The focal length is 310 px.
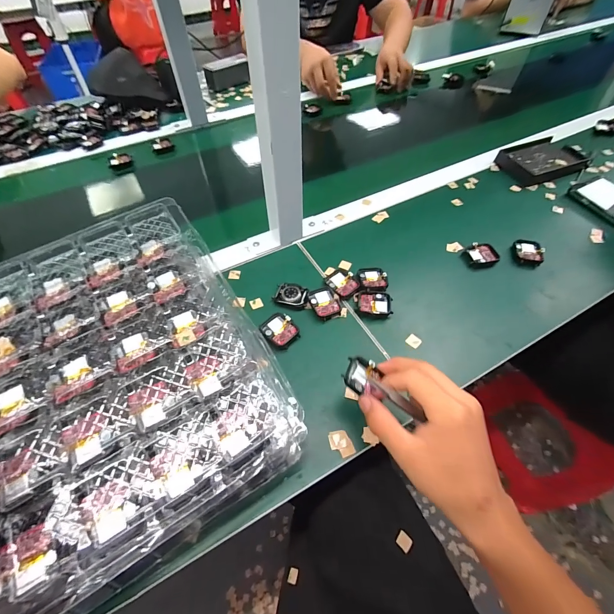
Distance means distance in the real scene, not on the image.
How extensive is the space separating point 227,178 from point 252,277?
1.559ft

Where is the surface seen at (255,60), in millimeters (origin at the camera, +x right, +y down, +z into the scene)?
(-49, -234, 297)

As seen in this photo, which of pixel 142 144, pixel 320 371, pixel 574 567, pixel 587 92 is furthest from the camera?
pixel 587 92

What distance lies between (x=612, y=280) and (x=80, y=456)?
66.1cm

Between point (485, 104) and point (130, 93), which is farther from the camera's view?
point (485, 104)

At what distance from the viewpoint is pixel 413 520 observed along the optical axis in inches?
13.72

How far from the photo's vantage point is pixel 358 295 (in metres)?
0.413

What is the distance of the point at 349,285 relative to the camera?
1.386ft

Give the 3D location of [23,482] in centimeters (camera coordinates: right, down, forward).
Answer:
(-20.2, 12.5, 21.1)

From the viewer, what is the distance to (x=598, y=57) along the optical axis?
3.751 feet

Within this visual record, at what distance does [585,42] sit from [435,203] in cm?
111.0

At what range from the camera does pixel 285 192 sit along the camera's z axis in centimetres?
40.6

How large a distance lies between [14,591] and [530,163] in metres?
0.847

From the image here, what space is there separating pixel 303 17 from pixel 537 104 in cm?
104.6

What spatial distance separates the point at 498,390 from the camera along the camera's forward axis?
1127 millimetres

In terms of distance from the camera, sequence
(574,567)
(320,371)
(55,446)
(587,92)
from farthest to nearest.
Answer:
(587,92)
(574,567)
(320,371)
(55,446)

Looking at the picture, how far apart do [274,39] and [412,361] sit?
0.319m

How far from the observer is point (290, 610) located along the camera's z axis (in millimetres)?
368

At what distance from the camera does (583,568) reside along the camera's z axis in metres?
0.850

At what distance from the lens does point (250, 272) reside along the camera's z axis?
0.450 m

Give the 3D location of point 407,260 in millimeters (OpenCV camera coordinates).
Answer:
(152, -69, 466)

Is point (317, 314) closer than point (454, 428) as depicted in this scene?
No

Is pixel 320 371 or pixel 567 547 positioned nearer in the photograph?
pixel 320 371
